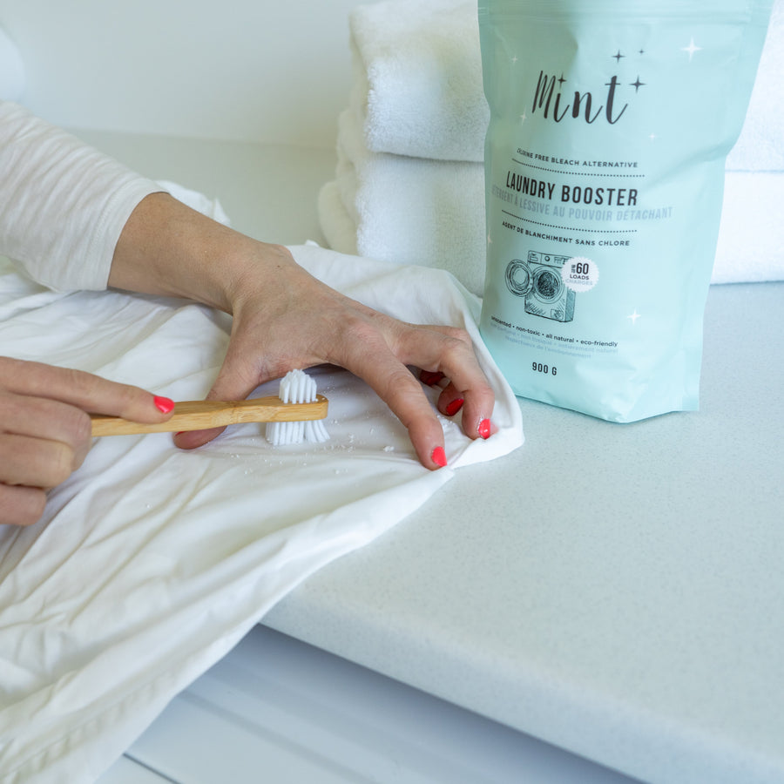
- Work out how far point column 502, row 505 is from the camera's viewpoint. Tell me briefly.
- About 639mm from the camera.
- Depth of point column 407, row 390 from the viewer? Tell me briefly.
- About 675mm from the camera.
- Checking: how far is point column 429, row 227 from the bamboo toothbrush at column 216, row 414? Tell me briefly.
- approx 272mm
- Give me the depth of the bamboo toothbrush. Answer in a sentence.
- It's roughly 650mm from the lens.
- What is the depth value of point column 772, row 57? Answer in a sentence.
- It's about 832mm away.
- Please tell me the depth of point column 429, row 227 as seen from the camera. Answer in a sentence.
- Its depth is about 863mm.
